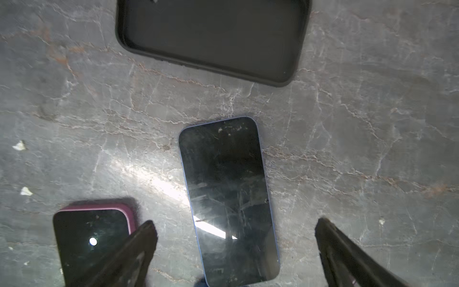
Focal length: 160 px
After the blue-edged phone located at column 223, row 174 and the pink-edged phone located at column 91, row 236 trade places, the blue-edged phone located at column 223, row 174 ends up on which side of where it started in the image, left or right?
left
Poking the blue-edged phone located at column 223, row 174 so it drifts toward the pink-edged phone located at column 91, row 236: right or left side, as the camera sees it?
right
